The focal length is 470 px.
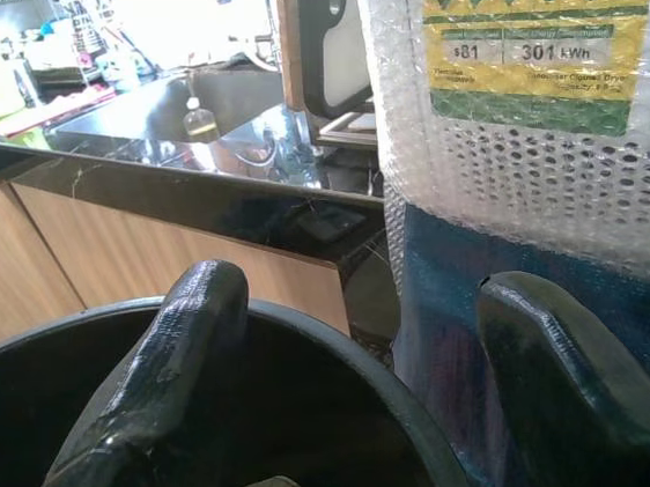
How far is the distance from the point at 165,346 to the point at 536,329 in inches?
2.30

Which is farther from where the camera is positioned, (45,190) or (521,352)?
(45,190)

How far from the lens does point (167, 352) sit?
66 millimetres

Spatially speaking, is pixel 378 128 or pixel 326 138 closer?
pixel 378 128

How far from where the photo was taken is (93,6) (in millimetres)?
1148

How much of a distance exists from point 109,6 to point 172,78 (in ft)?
0.85

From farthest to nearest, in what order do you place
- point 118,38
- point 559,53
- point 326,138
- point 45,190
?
point 118,38 → point 45,190 → point 326,138 → point 559,53

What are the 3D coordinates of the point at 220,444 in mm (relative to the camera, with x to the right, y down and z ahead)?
(-17, 33, 76)

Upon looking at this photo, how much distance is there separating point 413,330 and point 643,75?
25.9cm

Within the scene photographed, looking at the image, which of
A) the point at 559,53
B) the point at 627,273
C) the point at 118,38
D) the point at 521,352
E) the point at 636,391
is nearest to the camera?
the point at 636,391

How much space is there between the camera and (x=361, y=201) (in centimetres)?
45.8

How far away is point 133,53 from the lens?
118.5 cm

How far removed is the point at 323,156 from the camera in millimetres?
554

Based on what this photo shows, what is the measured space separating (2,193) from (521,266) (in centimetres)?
114.4

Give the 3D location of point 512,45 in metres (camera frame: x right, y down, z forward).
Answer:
(0.076, -0.080, 0.189)

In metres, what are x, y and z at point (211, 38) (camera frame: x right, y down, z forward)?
(-0.276, -0.497, 1.134)

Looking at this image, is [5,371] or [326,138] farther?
[326,138]

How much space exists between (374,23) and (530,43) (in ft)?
0.26

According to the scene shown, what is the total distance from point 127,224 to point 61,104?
1.625 ft

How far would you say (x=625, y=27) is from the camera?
0.16m

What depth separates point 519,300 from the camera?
0.277ft

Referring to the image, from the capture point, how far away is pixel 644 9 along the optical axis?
155mm

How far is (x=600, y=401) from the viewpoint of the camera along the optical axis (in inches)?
2.45
